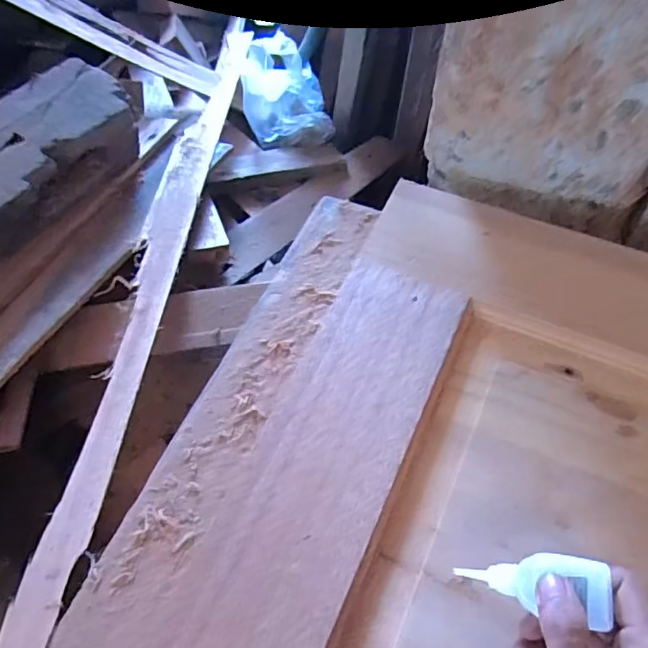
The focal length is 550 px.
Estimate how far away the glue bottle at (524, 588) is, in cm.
31.4
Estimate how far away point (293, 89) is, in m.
0.785
